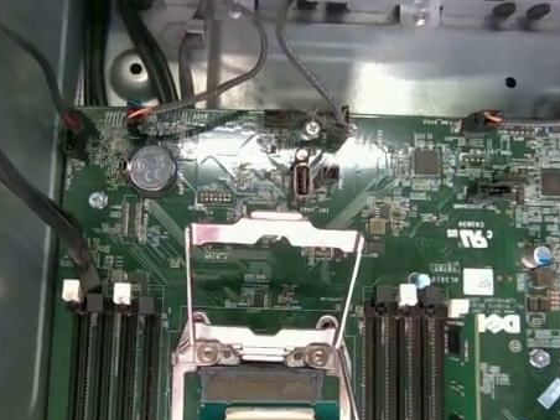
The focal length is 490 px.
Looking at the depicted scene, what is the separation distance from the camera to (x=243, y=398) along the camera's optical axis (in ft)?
0.499

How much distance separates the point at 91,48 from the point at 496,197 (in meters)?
0.204

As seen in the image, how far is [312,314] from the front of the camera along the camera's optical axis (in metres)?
0.212

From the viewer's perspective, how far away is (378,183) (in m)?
0.225

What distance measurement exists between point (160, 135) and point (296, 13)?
0.096 m

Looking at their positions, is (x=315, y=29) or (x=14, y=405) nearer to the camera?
(x=14, y=405)

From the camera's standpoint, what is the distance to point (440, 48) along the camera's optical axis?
0.255 metres

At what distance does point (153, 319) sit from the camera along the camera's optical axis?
202 millimetres

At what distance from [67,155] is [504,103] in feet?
0.691

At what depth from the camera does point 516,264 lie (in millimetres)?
223

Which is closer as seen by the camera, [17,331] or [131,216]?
[17,331]

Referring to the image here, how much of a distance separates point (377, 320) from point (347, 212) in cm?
4.9

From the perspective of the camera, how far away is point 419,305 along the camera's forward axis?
0.673ft

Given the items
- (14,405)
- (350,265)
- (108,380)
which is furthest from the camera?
(350,265)

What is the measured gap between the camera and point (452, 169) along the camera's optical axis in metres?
0.229

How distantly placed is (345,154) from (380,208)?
29 mm

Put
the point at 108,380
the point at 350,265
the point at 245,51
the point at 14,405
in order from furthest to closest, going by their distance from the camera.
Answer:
the point at 245,51 > the point at 350,265 > the point at 108,380 > the point at 14,405

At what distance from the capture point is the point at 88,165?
0.216m

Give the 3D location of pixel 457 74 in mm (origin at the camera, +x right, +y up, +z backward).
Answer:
(88, 67, -253)

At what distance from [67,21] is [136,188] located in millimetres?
85

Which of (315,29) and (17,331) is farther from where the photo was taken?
(315,29)

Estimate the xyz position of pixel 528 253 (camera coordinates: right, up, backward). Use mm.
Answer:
(110, -20, -223)

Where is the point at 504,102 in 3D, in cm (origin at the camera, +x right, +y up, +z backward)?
(11.1, 5.3, -25.2)
